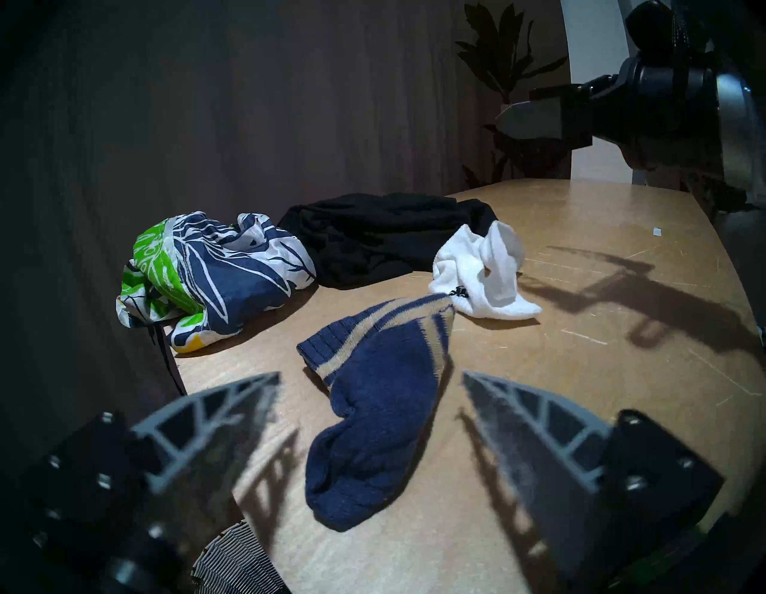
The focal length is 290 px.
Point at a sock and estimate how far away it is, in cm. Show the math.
Location: (378, 360)
Opposite edges: (374, 306), (385, 504)
Span in the image = √((385 − 374)² + (504 − 306)²) = 198 px
Physical span ≈ 9.2 cm
Depth = focal length × physical span ÷ span in the image = 290 × 9.2 ÷ 198 = 13.5 cm
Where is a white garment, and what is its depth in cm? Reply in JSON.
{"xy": [461, 260], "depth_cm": 24.2}
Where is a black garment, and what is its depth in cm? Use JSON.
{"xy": [363, 240], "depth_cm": 32.2}
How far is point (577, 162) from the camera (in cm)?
94.2
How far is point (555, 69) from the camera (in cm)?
113.7
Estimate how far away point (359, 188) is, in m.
1.218
